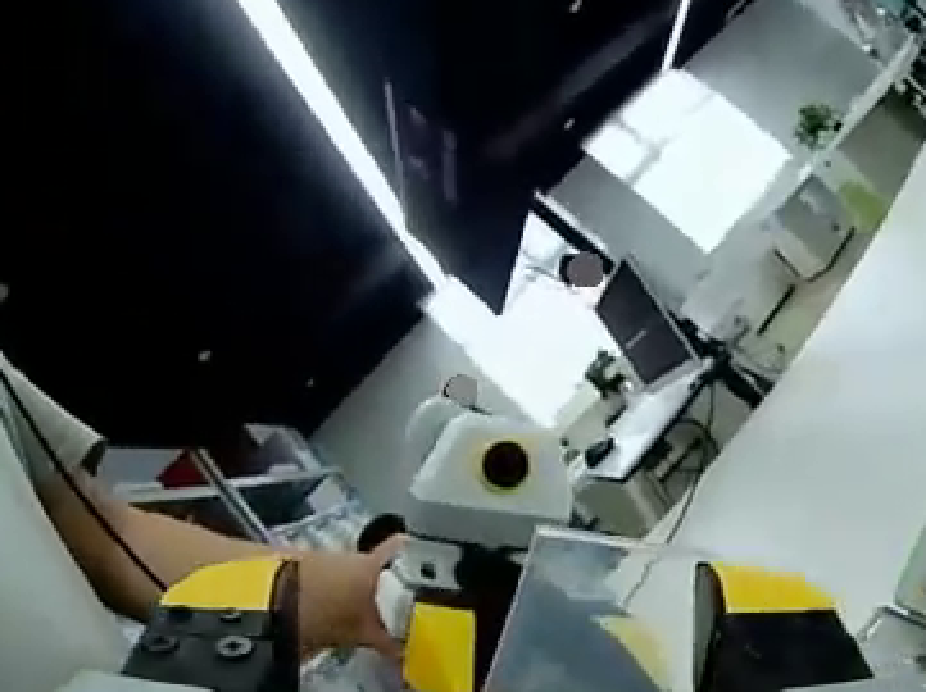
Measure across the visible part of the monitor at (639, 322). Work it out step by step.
Actual size: about 22.2 cm
Opposite edges: (612, 278), (670, 372)
Apparent size = sqrt((670 - 612)^2 + (372 - 278)^2) = 110 px
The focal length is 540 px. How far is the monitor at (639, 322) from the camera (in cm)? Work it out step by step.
Depth = focal length * actual size / apparent size = 540 * 22.2 / 110 = 109.0 cm
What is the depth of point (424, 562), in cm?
20.6
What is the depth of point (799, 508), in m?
0.45
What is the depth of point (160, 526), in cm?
33.7
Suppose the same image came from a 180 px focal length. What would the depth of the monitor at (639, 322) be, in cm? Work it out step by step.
Depth = focal length * actual size / apparent size = 180 * 22.2 / 110 = 36.3 cm
